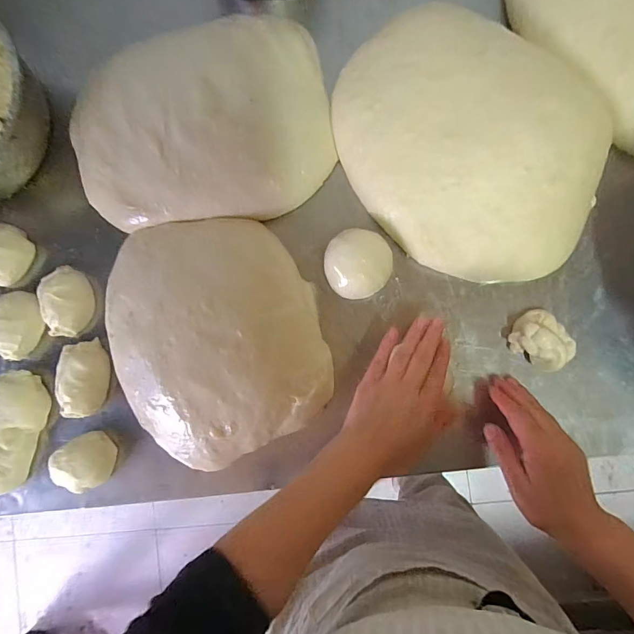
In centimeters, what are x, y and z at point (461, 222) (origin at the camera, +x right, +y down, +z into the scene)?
(15.6, -10.2, 43.2)

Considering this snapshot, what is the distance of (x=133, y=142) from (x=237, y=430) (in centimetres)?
35.0

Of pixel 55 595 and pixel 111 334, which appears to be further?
pixel 55 595

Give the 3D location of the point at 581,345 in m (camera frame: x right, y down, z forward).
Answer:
(0.304, 0.033, 0.453)

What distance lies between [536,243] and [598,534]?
283 mm

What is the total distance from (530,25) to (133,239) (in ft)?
1.70

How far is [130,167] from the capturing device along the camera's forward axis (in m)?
0.47

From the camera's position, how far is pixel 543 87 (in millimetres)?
425

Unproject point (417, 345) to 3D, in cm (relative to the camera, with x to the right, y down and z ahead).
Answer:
(10.5, 3.0, 41.0)

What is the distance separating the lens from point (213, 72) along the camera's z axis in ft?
1.53

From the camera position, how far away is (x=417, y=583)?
14.57 inches

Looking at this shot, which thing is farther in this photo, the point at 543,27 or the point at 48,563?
the point at 48,563

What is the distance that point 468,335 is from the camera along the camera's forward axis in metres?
0.46

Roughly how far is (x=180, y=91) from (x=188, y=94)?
1.0cm

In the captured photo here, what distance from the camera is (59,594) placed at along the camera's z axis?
53.39 inches

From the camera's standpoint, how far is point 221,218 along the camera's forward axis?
0.47 meters

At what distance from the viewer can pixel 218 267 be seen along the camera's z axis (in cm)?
43.8

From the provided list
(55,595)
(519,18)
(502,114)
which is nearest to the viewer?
(502,114)

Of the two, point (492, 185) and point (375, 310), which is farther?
point (375, 310)

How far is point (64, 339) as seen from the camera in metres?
0.51

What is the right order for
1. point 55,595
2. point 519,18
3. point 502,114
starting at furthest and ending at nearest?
1. point 55,595
2. point 519,18
3. point 502,114

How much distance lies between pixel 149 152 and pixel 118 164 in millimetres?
41

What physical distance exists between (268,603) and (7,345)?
429mm
